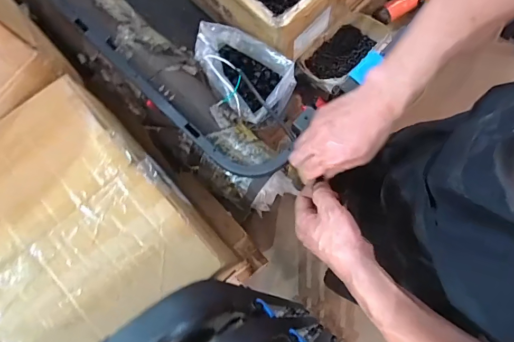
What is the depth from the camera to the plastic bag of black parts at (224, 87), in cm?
69.2
